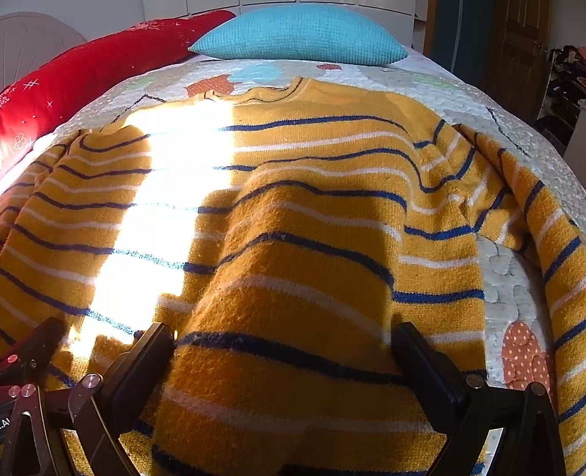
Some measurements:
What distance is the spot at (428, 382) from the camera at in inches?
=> Approximately 2.7 in
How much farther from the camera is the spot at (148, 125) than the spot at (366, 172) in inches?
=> Approximately 4.0 in
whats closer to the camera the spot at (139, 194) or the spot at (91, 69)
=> The spot at (139, 194)
